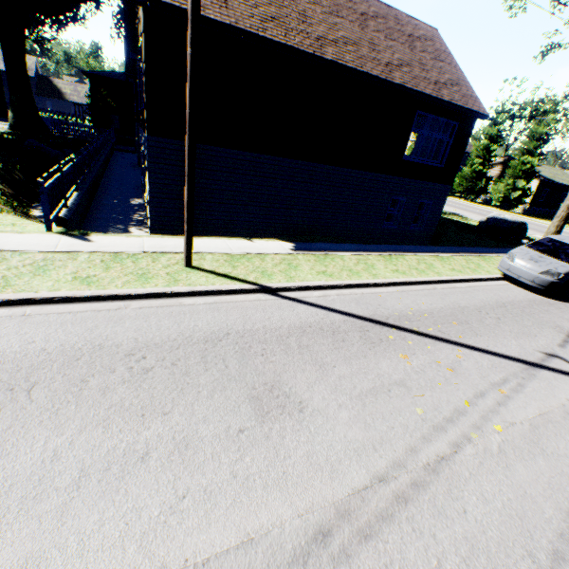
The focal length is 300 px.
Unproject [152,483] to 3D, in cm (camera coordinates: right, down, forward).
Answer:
(-122, 185, 280)

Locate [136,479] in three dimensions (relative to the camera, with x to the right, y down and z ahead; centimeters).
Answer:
(-138, 182, 281)

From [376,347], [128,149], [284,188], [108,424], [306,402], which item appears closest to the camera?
[108,424]

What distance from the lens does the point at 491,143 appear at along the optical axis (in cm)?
4007

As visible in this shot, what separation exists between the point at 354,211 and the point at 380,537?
44.9 feet

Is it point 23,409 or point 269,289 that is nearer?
point 23,409

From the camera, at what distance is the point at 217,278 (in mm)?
6795

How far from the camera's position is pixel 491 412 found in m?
4.36

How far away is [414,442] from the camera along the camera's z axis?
3665 mm

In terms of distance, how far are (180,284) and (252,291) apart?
4.91 feet

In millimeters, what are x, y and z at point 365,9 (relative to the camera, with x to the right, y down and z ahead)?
(3861, -12979, 14598)

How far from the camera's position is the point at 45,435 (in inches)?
121

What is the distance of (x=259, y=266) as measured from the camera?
7.86 m

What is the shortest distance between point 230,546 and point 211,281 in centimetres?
486

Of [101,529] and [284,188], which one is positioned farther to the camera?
[284,188]

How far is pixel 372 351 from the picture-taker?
5.32 m

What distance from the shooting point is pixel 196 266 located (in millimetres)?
7174

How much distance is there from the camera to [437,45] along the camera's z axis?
16.6 m

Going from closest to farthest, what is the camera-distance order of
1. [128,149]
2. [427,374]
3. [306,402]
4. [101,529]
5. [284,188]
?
[101,529] < [306,402] < [427,374] < [284,188] < [128,149]

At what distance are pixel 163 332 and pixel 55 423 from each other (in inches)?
74.5

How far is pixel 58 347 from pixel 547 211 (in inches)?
2232

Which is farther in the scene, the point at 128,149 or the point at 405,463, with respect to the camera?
the point at 128,149

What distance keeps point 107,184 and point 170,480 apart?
2037cm
